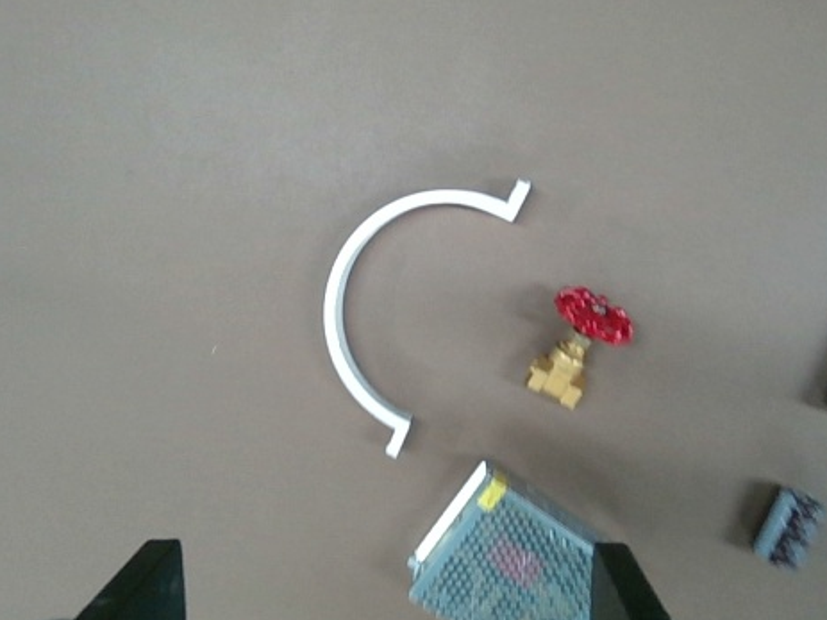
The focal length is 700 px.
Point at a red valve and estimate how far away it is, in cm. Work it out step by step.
Pixel: (601, 320)
Opposite edges: (556, 297), (631, 334)
Apparent span = √((631 - 556)² + (334 - 297)²) = 84 px
Physical span ≈ 5.2 cm
Depth = focal length × physical span / apparent span = 700 × 5.2 / 84 = 43.3 cm
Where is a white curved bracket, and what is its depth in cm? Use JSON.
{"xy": [375, 404], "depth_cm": 46.3}
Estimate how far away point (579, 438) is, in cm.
47.5
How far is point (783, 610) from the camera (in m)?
0.480
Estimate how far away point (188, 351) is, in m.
0.489
